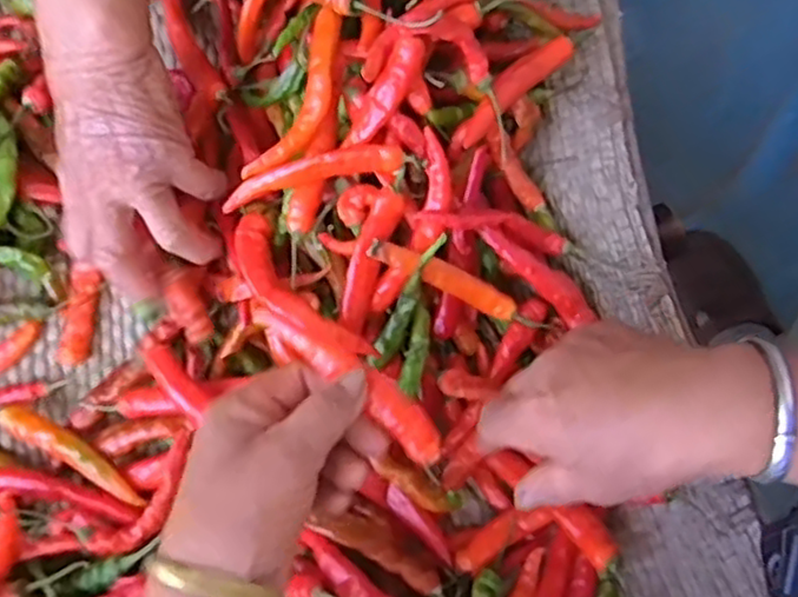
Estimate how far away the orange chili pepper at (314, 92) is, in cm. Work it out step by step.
Edges: (329, 6), (246, 180)
Real span ≈ 10.4 cm
Span in pixels = √((329 - 246)² + (180 - 6)²) = 193 px
Focal length ≈ 760 px
Distance = focal length · real span / span in pixels = 760 · 10.4 / 193 = 41.0 cm
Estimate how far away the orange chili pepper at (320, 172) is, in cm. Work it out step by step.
Edges: (229, 196), (404, 157)
Real span ≈ 9.6 cm
Span in pixels = √((404 - 229)² + (196 - 157)²) = 179 px
Distance = focal length · real span / span in pixels = 760 · 9.6 / 179 = 40.8 cm
